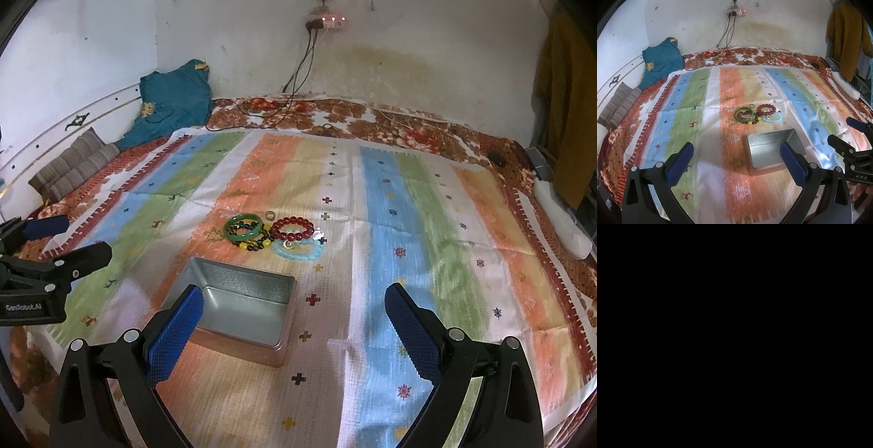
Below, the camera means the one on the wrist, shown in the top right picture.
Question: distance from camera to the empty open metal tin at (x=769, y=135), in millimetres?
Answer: 260mm

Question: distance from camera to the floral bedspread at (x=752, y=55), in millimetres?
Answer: 803mm

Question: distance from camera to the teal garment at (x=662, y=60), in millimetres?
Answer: 640mm

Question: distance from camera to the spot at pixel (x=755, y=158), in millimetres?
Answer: 263mm

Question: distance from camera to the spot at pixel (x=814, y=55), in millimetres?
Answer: 861mm

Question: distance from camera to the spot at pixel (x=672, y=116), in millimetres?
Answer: 368mm

